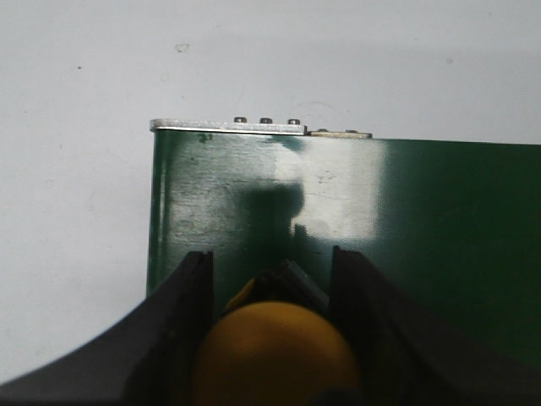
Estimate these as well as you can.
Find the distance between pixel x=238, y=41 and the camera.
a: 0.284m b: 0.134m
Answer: a
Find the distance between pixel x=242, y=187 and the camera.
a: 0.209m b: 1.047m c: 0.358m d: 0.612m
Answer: a
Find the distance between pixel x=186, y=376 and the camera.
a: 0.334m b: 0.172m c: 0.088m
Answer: c
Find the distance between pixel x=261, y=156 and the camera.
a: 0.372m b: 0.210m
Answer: b
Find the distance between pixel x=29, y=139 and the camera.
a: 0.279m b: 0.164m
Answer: a
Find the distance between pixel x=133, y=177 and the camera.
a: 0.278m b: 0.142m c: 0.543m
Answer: a
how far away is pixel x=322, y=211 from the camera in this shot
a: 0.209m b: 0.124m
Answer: a
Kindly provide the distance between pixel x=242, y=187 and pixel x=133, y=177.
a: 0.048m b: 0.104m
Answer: b
